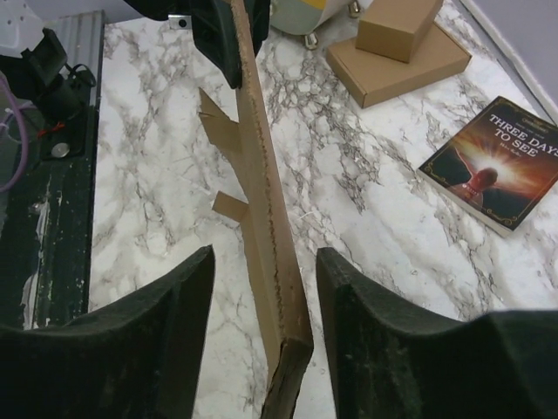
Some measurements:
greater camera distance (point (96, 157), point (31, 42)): point (96, 157)
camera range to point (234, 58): 21.7 cm
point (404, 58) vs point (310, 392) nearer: point (310, 392)
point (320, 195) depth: 49.2 cm
